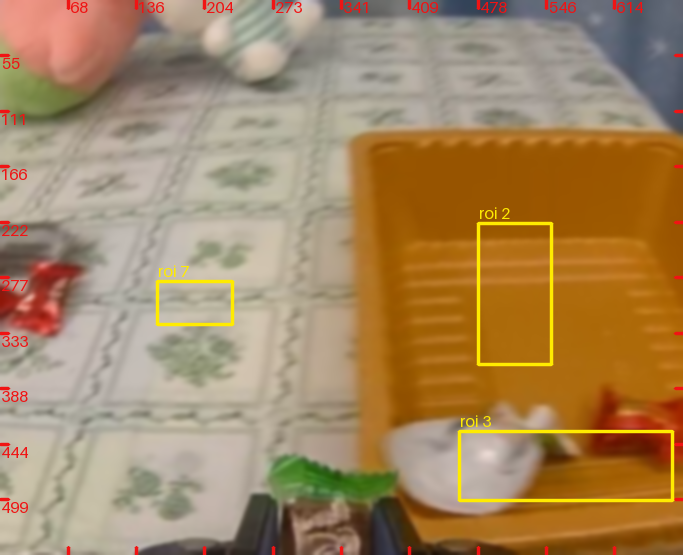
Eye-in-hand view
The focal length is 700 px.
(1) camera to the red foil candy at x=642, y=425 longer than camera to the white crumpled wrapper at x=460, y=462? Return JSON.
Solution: {"estimate": true}
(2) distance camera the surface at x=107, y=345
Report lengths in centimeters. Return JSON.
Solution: {"estimate_cm": 37.7}
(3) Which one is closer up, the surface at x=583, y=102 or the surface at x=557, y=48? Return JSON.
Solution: {"estimate": "surface at x=583, y=102"}
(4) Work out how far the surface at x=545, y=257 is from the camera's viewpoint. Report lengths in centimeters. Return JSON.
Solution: {"estimate_cm": 41.9}
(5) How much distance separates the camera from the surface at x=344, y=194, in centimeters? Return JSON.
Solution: {"estimate_cm": 47.7}
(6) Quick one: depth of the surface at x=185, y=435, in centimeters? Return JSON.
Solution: {"estimate_cm": 32.5}
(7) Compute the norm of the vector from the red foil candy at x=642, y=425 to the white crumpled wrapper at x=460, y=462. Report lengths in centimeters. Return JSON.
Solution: {"estimate_cm": 11.5}
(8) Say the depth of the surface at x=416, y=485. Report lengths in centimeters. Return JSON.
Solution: {"estimate_cm": 22.6}
